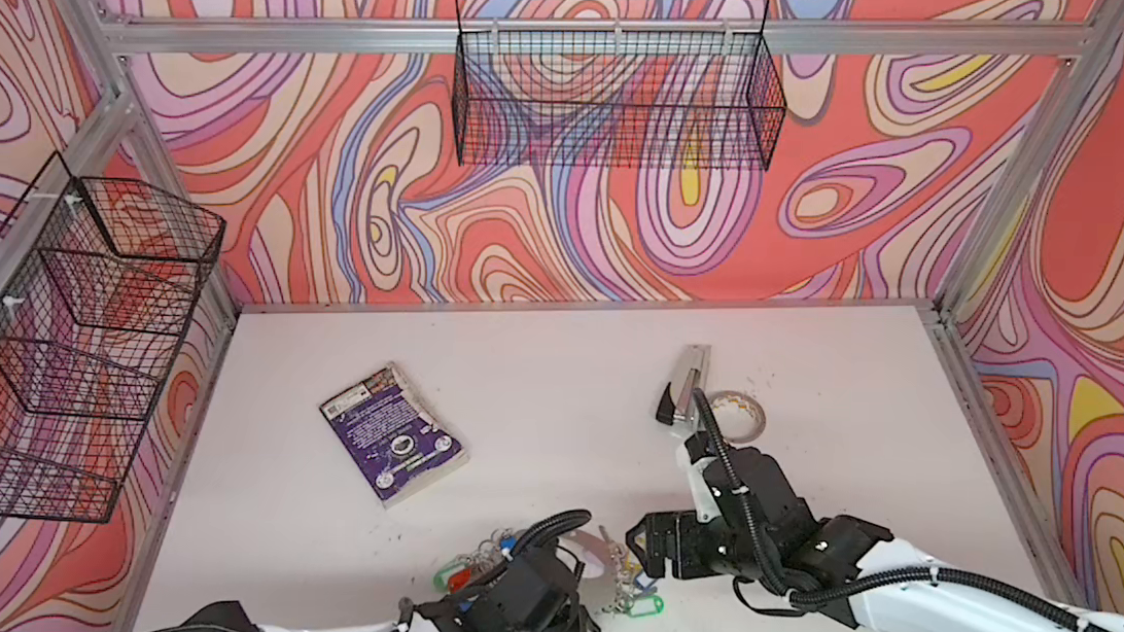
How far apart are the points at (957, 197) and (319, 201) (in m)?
0.963
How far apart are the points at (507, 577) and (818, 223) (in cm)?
79.5
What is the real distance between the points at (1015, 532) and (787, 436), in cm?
31.2
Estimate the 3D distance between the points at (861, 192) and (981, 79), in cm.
20.9
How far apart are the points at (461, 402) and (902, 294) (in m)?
0.775
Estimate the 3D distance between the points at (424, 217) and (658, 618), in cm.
67.4
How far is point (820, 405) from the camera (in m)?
1.132
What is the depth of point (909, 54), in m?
0.985
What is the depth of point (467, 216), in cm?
115.6
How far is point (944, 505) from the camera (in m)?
1.015
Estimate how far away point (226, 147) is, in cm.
104.4
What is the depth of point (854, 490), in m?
1.023
